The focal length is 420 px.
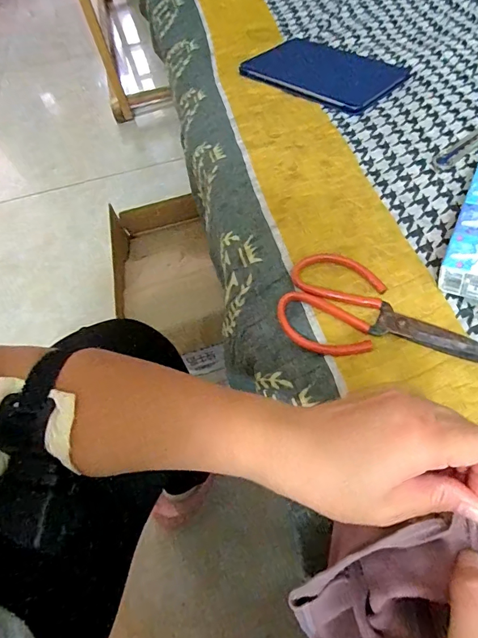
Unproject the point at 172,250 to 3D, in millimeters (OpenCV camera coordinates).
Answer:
(-124, -140, 828)

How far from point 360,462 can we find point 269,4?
100.9 centimetres

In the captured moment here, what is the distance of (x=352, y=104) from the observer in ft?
2.00

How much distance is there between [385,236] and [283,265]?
0.13m

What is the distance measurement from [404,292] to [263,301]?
15.0 cm

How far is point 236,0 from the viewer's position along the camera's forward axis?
901mm

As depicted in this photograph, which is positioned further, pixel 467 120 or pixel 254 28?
pixel 254 28

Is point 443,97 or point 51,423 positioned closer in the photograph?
point 51,423

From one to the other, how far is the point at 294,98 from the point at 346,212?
281 mm

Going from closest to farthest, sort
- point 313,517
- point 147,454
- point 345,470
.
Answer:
point 345,470 < point 147,454 < point 313,517

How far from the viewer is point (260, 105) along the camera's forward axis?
2.063ft

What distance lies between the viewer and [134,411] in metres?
0.27

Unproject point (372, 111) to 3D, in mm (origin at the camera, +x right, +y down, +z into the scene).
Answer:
(204, -314, 586)

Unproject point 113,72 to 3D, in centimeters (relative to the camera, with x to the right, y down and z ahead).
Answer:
(-43.7, -88.4, 148.4)

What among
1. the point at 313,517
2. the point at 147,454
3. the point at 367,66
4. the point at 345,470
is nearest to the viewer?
the point at 345,470

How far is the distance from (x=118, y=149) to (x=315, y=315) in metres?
1.16

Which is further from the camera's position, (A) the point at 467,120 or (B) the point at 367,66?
(B) the point at 367,66

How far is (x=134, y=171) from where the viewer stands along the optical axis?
4.107 feet

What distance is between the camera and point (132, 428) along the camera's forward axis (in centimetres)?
26.7

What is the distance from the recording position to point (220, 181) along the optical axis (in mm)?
565

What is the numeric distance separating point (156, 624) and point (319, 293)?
57.9 centimetres

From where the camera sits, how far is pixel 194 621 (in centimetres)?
67.9

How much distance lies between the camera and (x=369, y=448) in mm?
206
